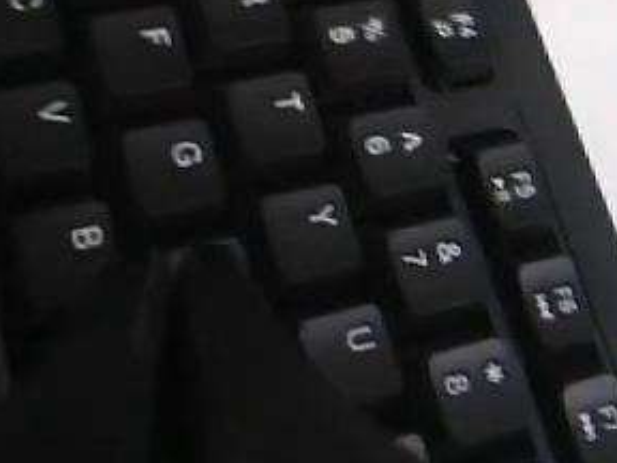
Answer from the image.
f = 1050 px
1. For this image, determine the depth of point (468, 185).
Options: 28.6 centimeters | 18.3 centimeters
18.3 centimeters
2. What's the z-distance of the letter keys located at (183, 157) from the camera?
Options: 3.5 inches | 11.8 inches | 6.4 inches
6.4 inches
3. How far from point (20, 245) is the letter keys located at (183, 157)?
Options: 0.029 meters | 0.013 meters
0.029 meters
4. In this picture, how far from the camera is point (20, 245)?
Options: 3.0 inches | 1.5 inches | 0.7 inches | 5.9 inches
5.9 inches
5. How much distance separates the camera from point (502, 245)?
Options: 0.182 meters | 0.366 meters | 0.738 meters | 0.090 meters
0.182 meters
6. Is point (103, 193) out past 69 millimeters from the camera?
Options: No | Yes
Yes
